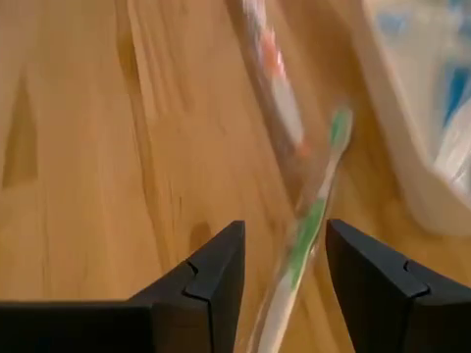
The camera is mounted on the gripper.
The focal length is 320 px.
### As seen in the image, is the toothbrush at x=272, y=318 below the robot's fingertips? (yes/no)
Yes.

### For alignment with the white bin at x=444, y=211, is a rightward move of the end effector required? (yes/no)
yes

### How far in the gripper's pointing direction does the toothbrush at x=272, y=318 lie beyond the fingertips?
Something like 5.0 centimeters.

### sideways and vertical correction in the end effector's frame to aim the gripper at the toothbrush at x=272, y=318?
It's 0.4 centimeters left and 8.8 centimeters down in the gripper's frame.

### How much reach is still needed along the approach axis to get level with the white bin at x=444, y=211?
6.0 centimeters along the approach axis.

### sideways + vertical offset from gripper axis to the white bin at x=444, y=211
To line the gripper up with the white bin at x=444, y=211 in its own frame, it should move 9.0 centimeters right and 2.3 centimeters down.

